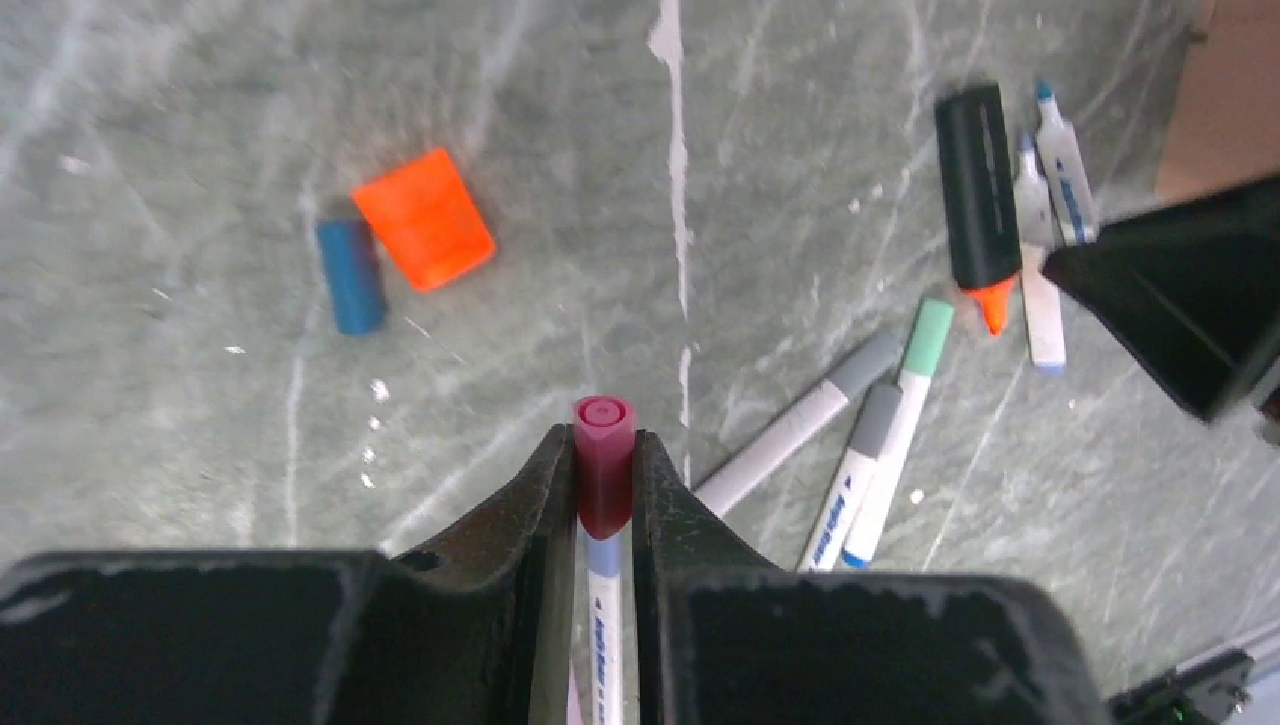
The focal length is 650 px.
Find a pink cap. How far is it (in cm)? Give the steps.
Pixel: (601, 414)
Endpoints: (604, 396), (604, 538)
Apparent size = 538 − 396 = 142 px
Actual size ≈ 2.9 cm
Distance = focal length × actual size ÷ apparent size = 650 × 2.9 ÷ 142 = 13.3 cm
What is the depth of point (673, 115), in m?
0.200
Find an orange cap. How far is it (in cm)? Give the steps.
Pixel: (415, 204)
Endpoints: (397, 170), (454, 278)
Apparent size = √((454 − 397)² + (278 − 170)²) = 122 px
Actual size ≈ 3.1 cm
Distance = focal length × actual size ÷ apparent size = 650 × 3.1 ÷ 122 = 16.5 cm
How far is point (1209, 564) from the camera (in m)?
0.436
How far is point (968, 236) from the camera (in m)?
0.245
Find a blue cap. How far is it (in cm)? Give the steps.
Pixel: (344, 234)
Endpoints: (341, 220), (365, 334)
Apparent size = √((365 − 341)² + (334 − 220)²) = 116 px
Actual size ≈ 3.1 cm
Distance = focal length × actual size ÷ apparent size = 650 × 3.1 ÷ 116 = 17.4 cm
